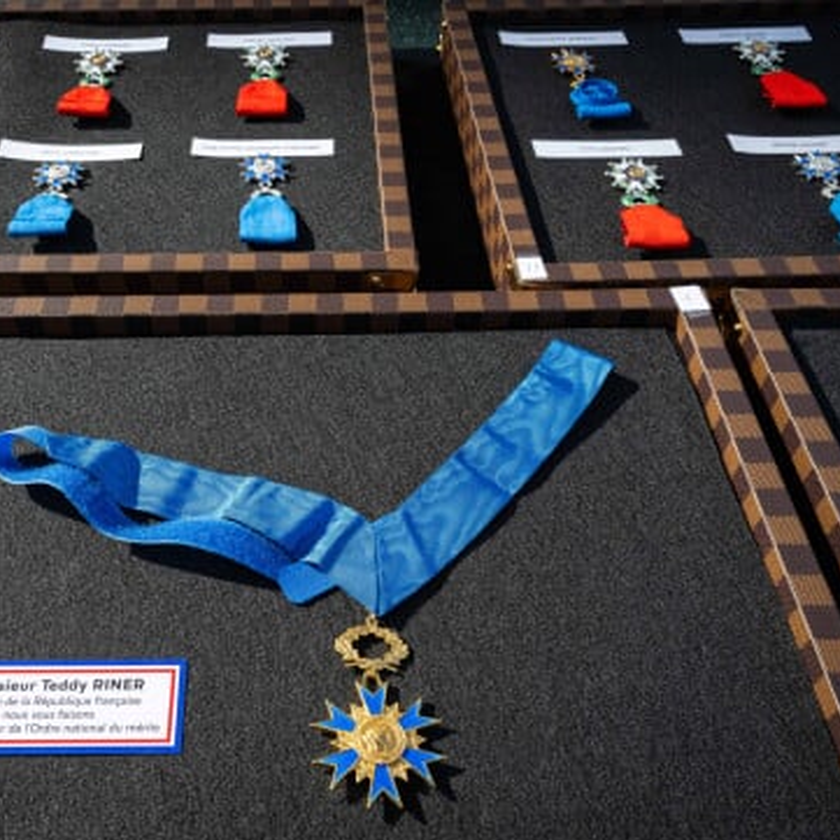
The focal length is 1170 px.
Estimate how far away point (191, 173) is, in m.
0.779
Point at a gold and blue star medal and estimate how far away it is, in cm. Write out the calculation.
Pixel: (375, 722)
Edges: (366, 620), (389, 801)
Size in the image = sqrt((389 - 366)^2 + (801 - 620)^2) = 182 px
Actual size: about 7.8 cm
Depth = focal length * actual size / size in the image = 1170 * 7.8 / 182 = 50.1 cm
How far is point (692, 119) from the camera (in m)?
0.810
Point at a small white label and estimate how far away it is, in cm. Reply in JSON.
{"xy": [50, 708], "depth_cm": 51.2}
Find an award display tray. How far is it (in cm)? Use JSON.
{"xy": [510, 645], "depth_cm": 53.1}
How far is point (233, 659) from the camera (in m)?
0.530
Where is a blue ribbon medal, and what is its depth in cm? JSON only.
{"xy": [326, 538], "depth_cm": 56.0}
